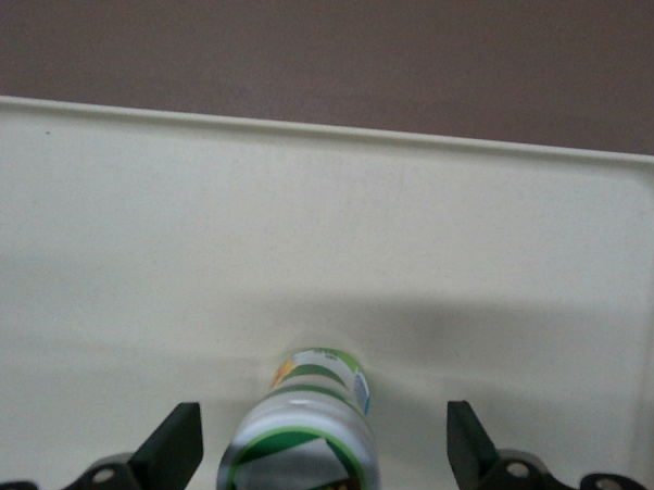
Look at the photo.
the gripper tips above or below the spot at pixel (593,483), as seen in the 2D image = above
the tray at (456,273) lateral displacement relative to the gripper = right by 6 cm
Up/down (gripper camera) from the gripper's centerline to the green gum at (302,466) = down
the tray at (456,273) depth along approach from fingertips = 7 cm
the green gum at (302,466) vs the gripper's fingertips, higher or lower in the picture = lower
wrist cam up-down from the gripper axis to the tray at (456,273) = up by 4 cm
